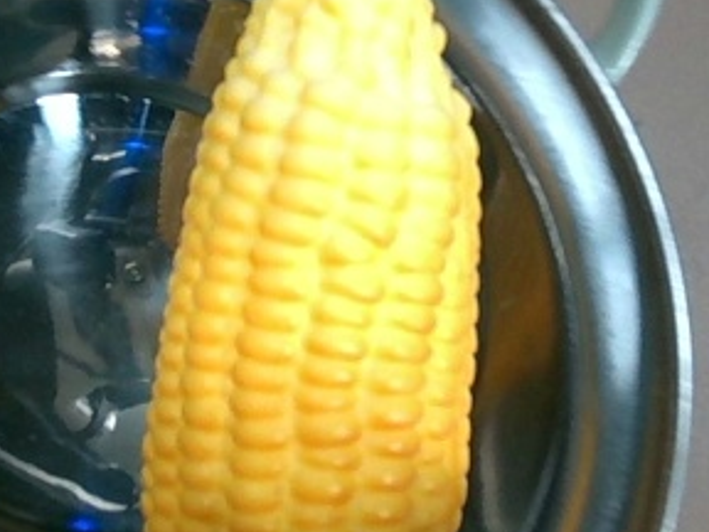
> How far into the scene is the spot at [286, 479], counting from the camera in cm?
The spot at [286, 479] has a depth from the camera of 12 cm.
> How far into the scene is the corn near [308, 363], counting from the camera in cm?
The corn near [308, 363] has a depth from the camera of 12 cm.
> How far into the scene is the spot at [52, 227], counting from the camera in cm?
The spot at [52, 227] has a depth from the camera of 24 cm.
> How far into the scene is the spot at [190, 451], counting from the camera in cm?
The spot at [190, 451] has a depth from the camera of 12 cm.
